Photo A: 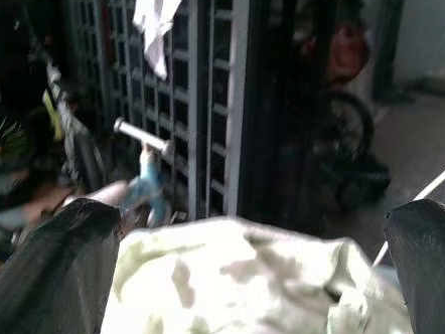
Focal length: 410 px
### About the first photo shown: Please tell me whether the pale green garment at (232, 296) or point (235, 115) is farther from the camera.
point (235, 115)

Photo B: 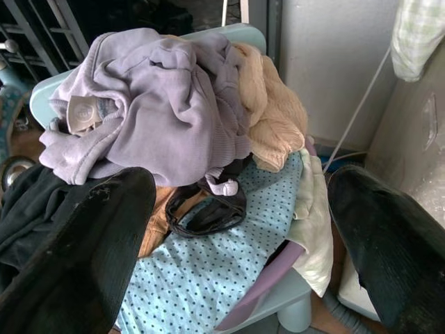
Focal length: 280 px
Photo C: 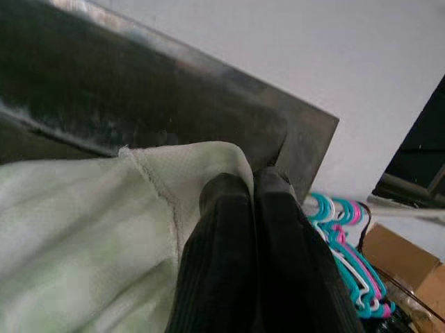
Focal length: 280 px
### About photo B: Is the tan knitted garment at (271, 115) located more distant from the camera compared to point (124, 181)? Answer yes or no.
Yes.

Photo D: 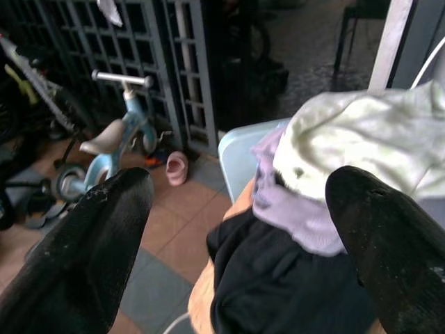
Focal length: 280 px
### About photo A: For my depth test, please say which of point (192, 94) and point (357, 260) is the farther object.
point (192, 94)

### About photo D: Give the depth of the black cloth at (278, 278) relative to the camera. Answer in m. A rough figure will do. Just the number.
0.28

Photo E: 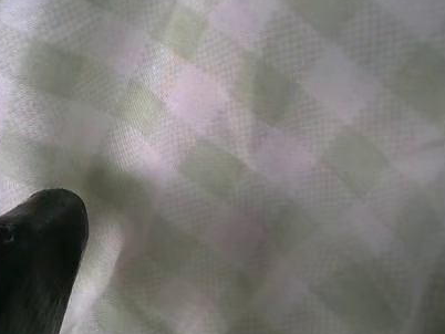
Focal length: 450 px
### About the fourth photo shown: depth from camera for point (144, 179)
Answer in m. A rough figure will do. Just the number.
0.09

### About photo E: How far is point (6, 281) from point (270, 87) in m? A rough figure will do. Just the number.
0.06

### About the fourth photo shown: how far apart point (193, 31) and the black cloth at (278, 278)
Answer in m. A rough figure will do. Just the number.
0.98

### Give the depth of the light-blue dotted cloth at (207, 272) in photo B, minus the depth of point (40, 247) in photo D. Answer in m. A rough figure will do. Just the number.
0.17

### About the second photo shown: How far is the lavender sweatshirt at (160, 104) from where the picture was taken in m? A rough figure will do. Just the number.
0.26

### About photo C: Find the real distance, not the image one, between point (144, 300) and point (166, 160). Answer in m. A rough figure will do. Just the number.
0.04

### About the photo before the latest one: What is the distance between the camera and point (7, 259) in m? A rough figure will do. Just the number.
1.01

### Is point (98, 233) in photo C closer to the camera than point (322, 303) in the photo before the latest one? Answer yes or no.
Yes.

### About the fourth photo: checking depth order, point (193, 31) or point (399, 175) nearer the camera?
point (399, 175)

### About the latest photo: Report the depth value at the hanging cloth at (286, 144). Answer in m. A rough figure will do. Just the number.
0.09

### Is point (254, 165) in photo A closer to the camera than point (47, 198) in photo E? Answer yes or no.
No.

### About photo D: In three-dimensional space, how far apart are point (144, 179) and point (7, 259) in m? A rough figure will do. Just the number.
1.23

